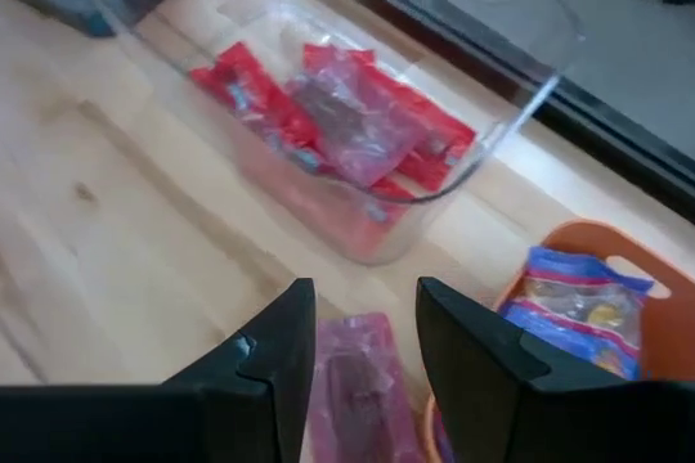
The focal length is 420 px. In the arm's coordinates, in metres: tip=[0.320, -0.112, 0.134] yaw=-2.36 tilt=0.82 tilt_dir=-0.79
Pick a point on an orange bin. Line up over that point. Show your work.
Orange bin: pixel (694, 349)
Going straight down, the gripper lands at: (356, 374)
Error right in the picture ≈ 0.174 m
Error up in the picture ≈ 0.009 m
Picture right, in the arm's axes = (cos(yaw), sin(yaw)) = (cos(-2.36), sin(-2.36)) = (-0.710, -0.704)
Picture up, in the arm's axes = (-sin(yaw), cos(yaw)) = (0.704, -0.710)
Move = error right × picture right + error up × picture up = 0.174 × (-0.710, -0.704) + 0.009 × (0.704, -0.710) = (-0.117, -0.129) m
Target = tip + move = (0.320, -0.112) + (-0.117, -0.129) = (0.203, -0.241) m
Length of the move = √((-0.117)² + (-0.129)²) = 0.174 m
Lined up before moving (within 0.02 m)? 0.174 ≥ 0.02, so no
